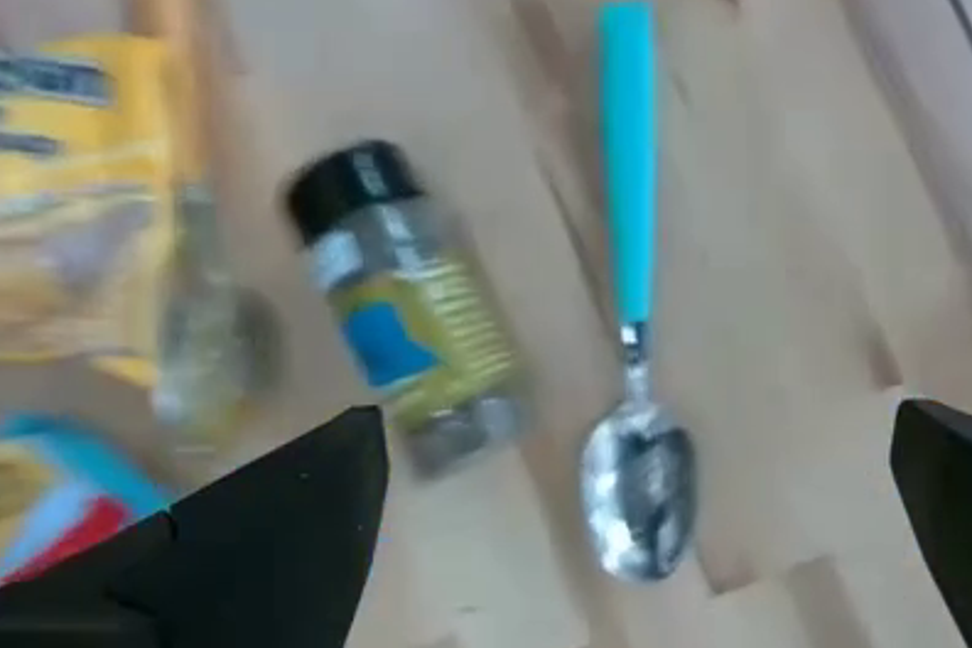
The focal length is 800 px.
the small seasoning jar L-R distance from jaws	64 mm left
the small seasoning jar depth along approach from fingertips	129 mm
